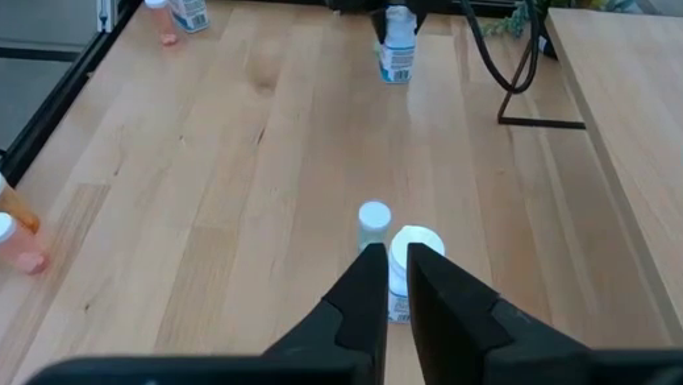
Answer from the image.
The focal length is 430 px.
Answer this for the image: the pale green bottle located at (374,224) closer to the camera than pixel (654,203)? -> no
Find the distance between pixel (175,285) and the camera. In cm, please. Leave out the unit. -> 37.9
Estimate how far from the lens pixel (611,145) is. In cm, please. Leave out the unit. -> 28.0
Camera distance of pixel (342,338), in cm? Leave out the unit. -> 6.1
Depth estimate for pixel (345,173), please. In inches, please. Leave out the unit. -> 18.0
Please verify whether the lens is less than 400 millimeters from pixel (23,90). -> no
